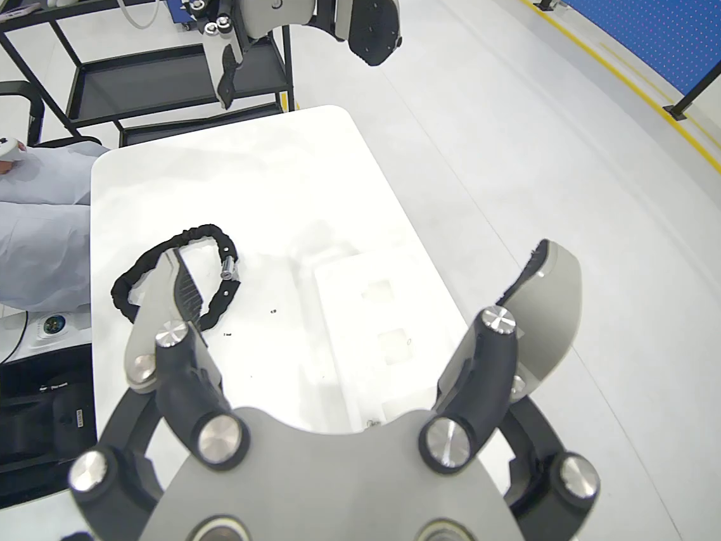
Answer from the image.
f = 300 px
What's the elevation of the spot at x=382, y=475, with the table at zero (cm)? 46.2
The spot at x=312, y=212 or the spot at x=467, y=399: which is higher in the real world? spot at x=467, y=399
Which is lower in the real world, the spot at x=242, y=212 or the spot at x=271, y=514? spot at x=242, y=212
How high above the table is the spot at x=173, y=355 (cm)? 44.3
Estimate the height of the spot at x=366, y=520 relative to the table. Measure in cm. 46.5
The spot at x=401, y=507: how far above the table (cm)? 46.5
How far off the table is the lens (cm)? 53.2
